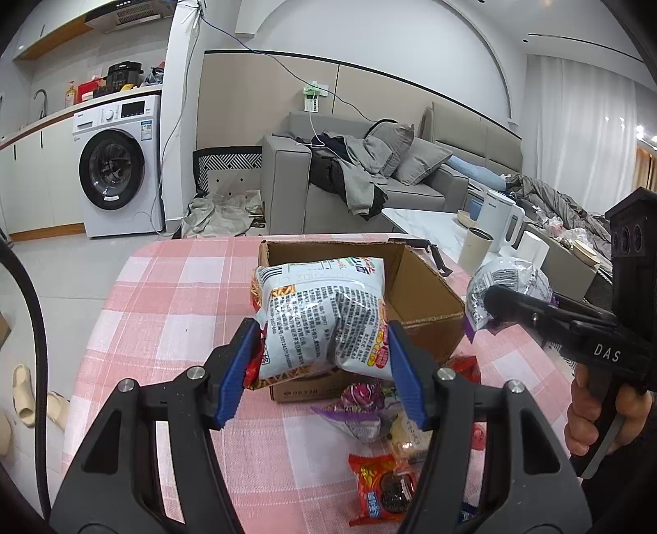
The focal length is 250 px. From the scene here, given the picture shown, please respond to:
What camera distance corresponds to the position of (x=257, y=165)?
87.09 inches

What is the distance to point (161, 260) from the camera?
1.691ft

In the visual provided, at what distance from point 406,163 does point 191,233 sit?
1.844 metres

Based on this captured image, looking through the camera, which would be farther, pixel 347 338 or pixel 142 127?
pixel 142 127

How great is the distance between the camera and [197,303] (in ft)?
1.393

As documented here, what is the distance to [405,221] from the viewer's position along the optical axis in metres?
1.250

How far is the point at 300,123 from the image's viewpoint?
199.0 cm

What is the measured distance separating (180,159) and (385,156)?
158.1 centimetres

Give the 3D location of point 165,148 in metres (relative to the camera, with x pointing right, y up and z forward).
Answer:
(-1.118, 0.778, 1.433)

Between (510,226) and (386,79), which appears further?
(386,79)

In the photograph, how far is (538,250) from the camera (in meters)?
0.980

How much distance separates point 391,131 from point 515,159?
8.863 feet

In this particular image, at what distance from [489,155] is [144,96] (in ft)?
12.631

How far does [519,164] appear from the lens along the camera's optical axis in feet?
9.726

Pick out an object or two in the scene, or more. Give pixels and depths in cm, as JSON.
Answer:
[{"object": "open cardboard box", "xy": [423, 299], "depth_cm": 37.0}, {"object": "pink checked tablecloth", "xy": [172, 311], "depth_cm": 39.5}]

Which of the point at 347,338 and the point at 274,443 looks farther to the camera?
the point at 274,443

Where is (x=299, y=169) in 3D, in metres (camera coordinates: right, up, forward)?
(-0.148, 0.577, 1.583)

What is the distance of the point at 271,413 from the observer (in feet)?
0.907
